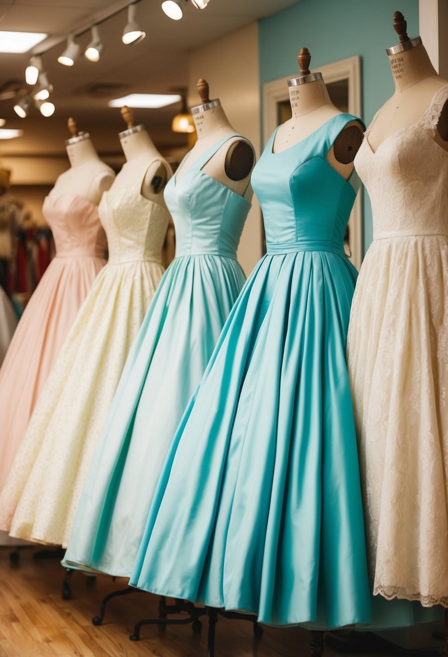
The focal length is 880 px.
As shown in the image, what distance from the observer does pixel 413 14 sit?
10.8ft

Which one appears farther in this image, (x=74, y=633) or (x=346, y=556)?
(x=74, y=633)

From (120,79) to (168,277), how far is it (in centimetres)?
238

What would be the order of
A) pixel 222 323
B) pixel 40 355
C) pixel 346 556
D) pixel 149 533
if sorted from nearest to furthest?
pixel 346 556
pixel 149 533
pixel 222 323
pixel 40 355

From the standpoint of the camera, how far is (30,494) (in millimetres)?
3242

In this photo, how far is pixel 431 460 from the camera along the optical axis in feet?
6.61

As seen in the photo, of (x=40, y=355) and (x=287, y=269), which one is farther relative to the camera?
(x=40, y=355)

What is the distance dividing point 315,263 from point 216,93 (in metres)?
2.42

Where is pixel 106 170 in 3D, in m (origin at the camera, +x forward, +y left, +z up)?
(3.77, 0.50, 0.67)

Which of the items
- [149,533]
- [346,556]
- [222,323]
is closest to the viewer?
[346,556]

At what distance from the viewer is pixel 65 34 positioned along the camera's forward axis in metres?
4.33

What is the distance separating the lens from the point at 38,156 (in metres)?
5.31

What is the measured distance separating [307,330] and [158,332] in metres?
0.77

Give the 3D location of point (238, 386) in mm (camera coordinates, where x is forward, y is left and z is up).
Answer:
(2416, -40, -157)

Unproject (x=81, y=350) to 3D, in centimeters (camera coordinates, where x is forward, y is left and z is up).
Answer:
(336, 54, -9)

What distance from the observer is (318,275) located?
244 cm

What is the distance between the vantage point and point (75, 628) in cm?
296

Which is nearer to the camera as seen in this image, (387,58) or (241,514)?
(241,514)

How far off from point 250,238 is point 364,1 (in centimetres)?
128

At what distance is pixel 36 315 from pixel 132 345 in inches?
34.6

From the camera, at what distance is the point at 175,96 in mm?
4973

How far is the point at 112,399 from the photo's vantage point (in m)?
3.22

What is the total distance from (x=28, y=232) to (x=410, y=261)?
3.49m
